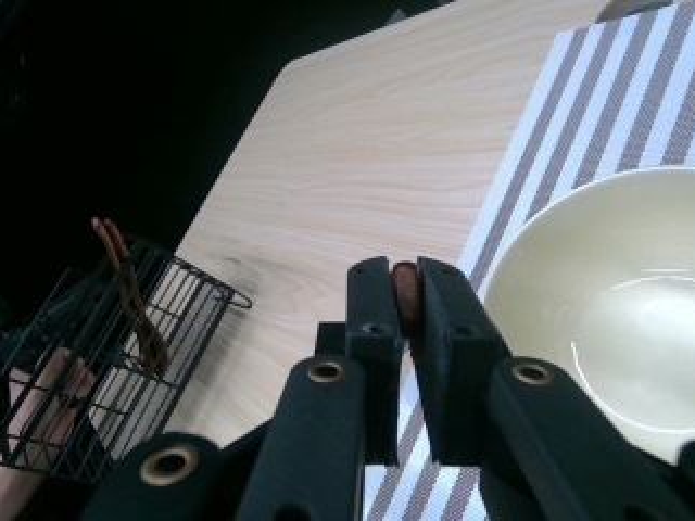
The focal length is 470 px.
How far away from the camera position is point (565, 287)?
22.7cm

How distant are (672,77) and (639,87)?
0.69 inches

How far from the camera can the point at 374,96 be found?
517 mm

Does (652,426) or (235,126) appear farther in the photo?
(235,126)

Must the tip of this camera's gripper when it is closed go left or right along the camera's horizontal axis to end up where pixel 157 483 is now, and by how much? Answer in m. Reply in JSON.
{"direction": "left", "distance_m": 0.031}

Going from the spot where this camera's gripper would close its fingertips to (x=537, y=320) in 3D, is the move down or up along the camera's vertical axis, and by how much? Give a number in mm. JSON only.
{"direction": "down", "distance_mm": 22}

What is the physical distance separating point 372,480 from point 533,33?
36.3 cm

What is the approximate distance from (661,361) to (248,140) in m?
0.63

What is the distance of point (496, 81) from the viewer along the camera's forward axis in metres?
0.39

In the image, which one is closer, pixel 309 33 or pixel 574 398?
pixel 574 398

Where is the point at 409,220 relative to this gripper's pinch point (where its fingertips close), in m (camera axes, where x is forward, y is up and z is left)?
(0.270, 0.039, -0.040)

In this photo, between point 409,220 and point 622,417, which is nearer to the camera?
point 622,417

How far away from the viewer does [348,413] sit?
0.202 ft

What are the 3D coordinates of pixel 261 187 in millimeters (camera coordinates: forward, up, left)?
(604, 93, 109)

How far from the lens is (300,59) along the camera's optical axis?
731 millimetres

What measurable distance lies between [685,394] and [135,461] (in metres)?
0.22

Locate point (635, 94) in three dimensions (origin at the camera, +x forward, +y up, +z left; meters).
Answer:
(0.293, 0.105, -0.181)

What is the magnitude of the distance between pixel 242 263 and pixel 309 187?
0.12 m

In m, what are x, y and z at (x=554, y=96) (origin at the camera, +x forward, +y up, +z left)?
(0.336, 0.118, -0.149)

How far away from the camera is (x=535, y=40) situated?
37.9 centimetres

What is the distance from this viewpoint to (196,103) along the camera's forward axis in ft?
3.95

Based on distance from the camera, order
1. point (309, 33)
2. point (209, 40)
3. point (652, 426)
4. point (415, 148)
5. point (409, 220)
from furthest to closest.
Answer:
point (309, 33)
point (209, 40)
point (415, 148)
point (409, 220)
point (652, 426)

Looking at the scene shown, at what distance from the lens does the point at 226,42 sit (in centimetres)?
121.2

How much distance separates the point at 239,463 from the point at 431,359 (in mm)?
40

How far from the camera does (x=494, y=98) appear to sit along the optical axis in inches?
14.97

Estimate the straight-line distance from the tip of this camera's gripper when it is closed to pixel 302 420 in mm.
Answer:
56

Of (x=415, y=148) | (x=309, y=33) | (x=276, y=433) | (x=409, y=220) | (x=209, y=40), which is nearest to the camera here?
(x=276, y=433)
